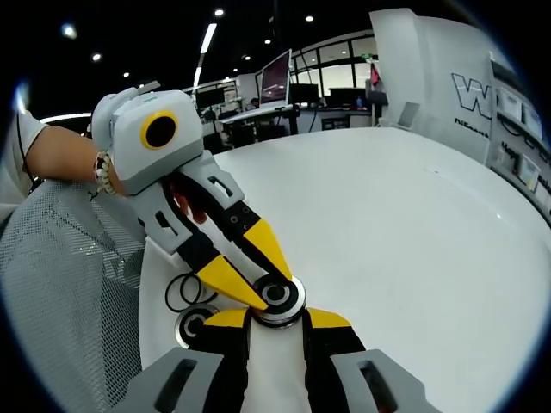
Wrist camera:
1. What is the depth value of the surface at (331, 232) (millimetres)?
around 190 mm
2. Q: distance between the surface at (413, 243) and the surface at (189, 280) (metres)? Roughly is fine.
around 0.24 m
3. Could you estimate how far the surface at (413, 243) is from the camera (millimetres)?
around 157 mm
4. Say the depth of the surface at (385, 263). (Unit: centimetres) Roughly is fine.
around 15 cm
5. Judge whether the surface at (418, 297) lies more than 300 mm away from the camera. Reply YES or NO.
NO
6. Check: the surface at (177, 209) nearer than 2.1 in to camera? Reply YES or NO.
NO
